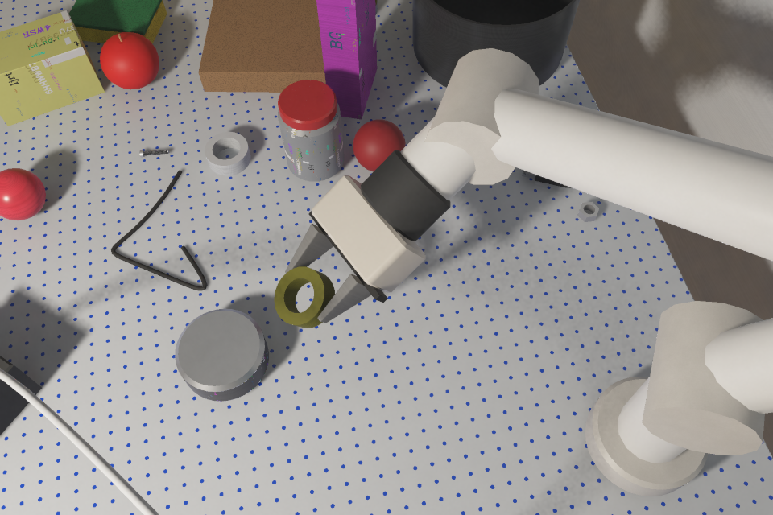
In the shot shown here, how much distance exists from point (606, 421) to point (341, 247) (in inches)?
11.12

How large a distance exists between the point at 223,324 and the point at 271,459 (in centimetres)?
13.5

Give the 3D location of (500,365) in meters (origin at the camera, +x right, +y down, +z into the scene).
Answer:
(0.112, 0.106, 0.697)

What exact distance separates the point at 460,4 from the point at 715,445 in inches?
26.13

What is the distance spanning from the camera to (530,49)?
0.809 metres

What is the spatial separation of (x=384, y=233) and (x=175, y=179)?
32.8 cm

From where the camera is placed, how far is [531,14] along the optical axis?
3.087ft

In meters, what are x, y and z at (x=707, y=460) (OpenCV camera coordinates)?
(0.293, 0.186, 0.649)

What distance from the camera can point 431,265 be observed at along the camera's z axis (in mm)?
755

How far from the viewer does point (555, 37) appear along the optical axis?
2.676 feet

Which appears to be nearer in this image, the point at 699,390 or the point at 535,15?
the point at 699,390

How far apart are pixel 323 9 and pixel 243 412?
1.342ft

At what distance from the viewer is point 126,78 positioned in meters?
0.845

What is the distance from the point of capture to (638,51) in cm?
107.7

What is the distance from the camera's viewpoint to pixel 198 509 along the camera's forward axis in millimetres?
631

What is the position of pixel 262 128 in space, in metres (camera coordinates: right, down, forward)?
(-0.149, -0.155, 0.851)

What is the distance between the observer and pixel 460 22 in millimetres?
784

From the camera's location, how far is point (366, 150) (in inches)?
30.46

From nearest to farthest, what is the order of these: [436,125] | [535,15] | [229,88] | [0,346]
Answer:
[436,125] → [0,346] → [229,88] → [535,15]

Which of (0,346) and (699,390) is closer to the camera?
(699,390)

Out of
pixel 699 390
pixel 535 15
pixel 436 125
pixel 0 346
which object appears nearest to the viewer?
pixel 699 390

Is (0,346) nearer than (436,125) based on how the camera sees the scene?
No

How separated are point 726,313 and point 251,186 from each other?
513 mm
